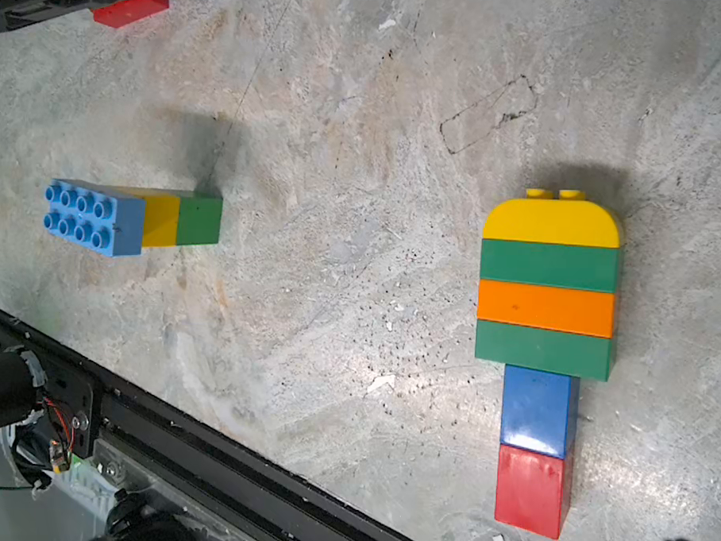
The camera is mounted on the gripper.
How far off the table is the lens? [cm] 29.2
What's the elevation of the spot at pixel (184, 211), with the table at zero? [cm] 3.4
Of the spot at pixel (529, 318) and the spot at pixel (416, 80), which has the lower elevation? spot at pixel (416, 80)
